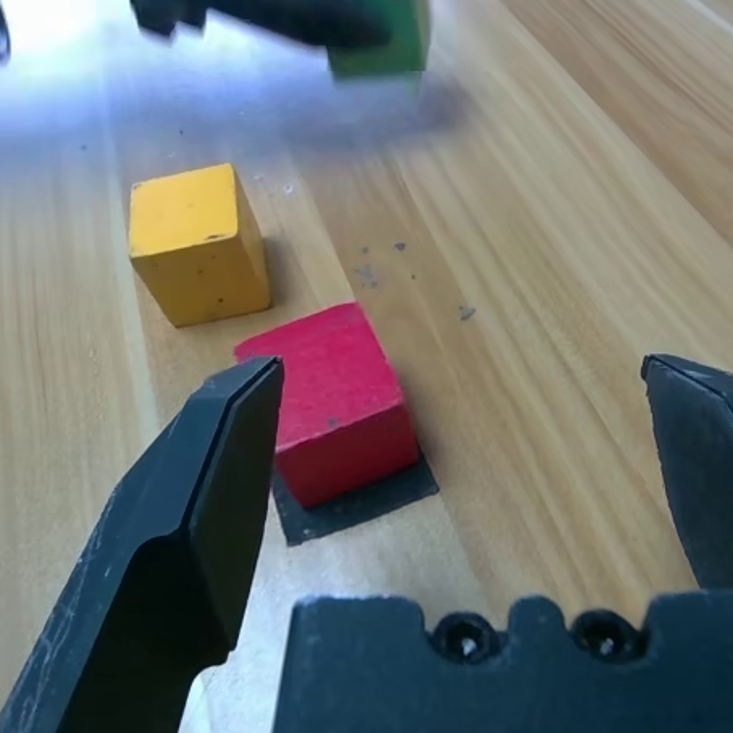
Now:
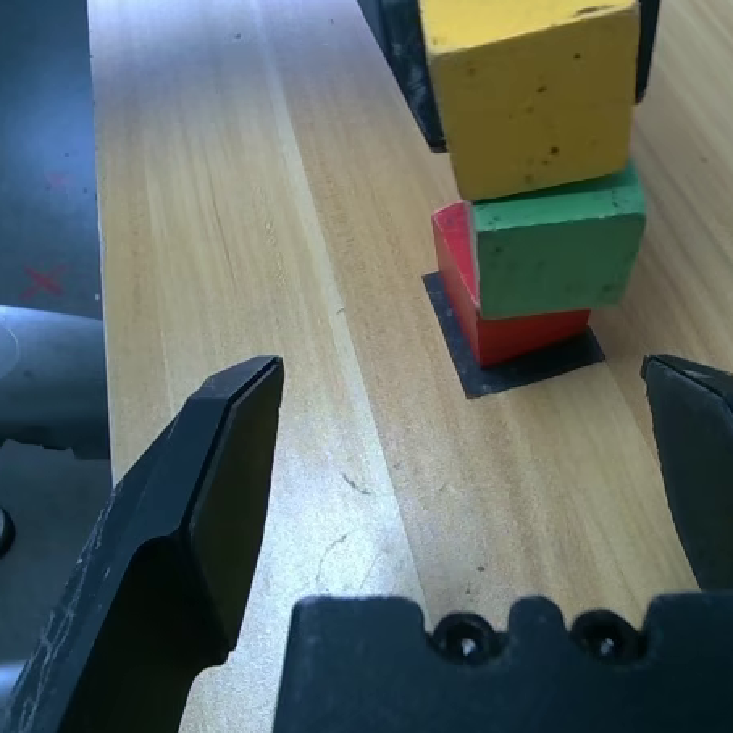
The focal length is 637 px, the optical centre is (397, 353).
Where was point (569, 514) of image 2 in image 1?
hidden
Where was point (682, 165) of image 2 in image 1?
[523, 269]
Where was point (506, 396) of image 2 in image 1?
[329, 540]
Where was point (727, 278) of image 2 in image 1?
[568, 391]
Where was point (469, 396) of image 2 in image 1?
[290, 543]
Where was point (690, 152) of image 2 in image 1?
[532, 255]
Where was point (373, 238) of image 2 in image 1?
[201, 363]
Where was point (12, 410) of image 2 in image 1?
out of view
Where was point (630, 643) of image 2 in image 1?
on the gripper
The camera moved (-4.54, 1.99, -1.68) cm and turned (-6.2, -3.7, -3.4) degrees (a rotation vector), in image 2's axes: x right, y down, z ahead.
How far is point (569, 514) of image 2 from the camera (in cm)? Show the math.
In image 1: hidden, so can't triangulate
Estimated depth ≈ 18.8 cm
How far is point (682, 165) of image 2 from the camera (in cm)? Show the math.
In image 1: (523, 269)
Lens distortion: small
Without the rotation = (523, 269) rotated by (6.2, 3.7, 3.4) degrees = (576, 205)
Parallax in x = 576 - 682 = -106 px
Pixels from centre = 576 - 397 = 179 px
Depth = (focal length × move right - pixels from centre × move ahead) / parallax = (637 × (-4.54) - 179 × (-1.68)) / (-106) = (-2891.98 - (-300.72)) / (-106) = -2591.26 / (-106) = 24.4 cm
